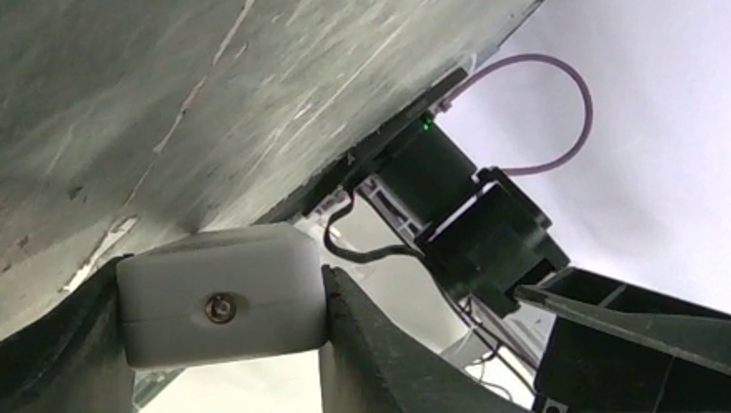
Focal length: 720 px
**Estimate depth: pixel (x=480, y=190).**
Pixel (x=480, y=190) lies at roughly 54.0 cm from the camera.

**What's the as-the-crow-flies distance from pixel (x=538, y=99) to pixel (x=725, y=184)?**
Measured point to point, pixel (x=538, y=99) and pixel (x=725, y=184) are 19.3 cm apart.

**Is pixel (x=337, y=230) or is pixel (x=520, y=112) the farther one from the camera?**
Of the two, pixel (x=337, y=230) and pixel (x=520, y=112), the farther is pixel (x=520, y=112).

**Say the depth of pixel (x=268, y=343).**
From where the picture was taken, pixel (x=268, y=343) is about 11.9 cm away.

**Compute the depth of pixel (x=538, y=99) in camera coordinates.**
The depth at pixel (x=538, y=99) is 80.0 cm.

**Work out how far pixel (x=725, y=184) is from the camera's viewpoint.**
The depth of pixel (x=725, y=184) is 74.2 cm.

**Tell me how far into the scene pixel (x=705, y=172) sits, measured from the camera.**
The distance from the camera to pixel (x=705, y=172) is 74.7 cm.

